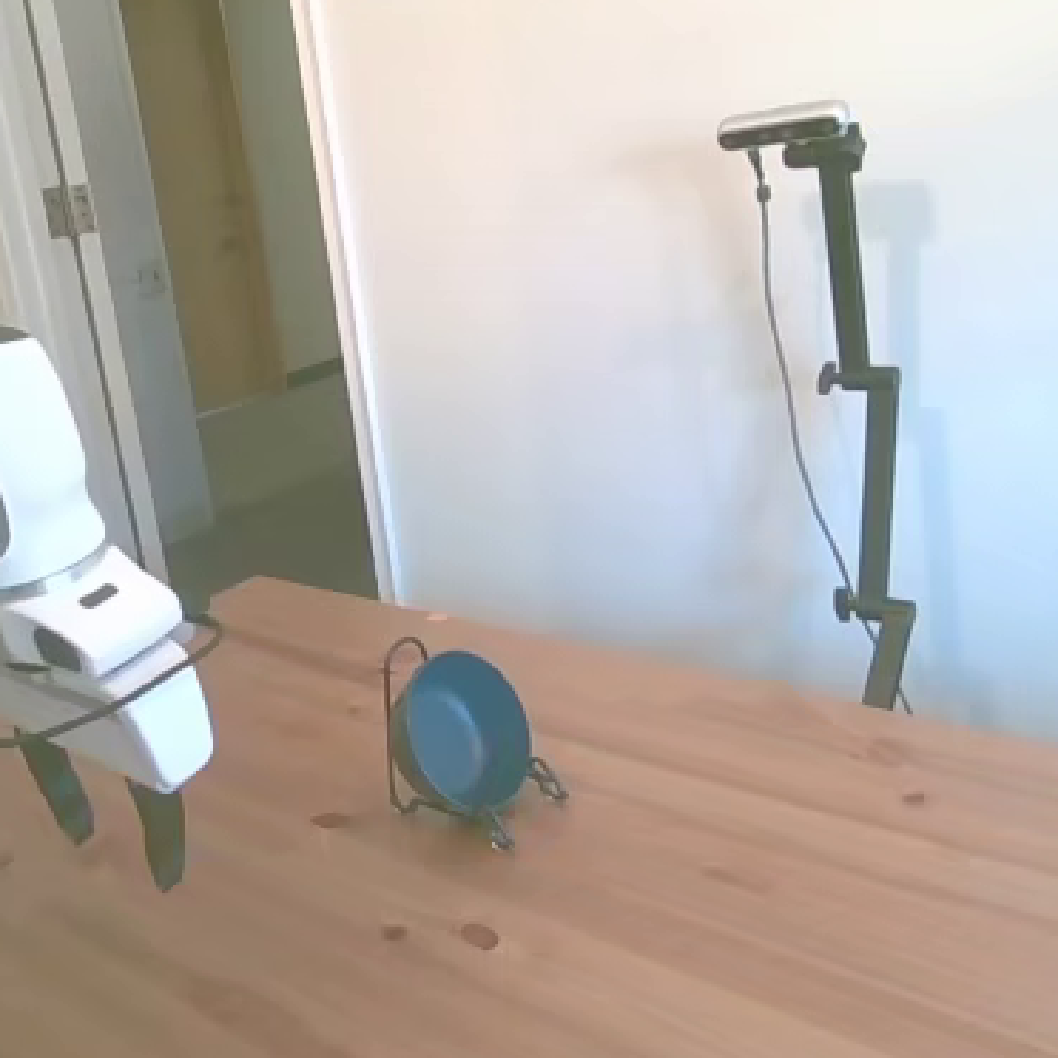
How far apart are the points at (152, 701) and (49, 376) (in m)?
0.179
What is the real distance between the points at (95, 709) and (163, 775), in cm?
5.6
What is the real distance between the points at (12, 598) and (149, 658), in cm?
7.8
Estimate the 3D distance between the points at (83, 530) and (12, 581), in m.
0.045
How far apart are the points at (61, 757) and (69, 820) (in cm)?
4.4
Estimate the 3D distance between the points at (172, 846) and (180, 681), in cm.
13.2
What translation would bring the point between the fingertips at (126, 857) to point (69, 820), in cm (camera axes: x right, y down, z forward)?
-4.0, -2.0, 1.1
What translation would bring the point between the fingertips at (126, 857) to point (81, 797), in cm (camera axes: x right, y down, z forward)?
-3.4, -3.3, 1.7
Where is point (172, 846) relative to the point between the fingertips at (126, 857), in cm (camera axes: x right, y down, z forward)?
3.8, -2.1, -4.0
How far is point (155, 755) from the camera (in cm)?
59.6
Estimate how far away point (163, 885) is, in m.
0.677
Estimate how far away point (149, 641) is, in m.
0.597
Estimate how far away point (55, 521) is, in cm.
59.9
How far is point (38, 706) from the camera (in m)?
0.664
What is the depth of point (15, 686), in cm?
67.2
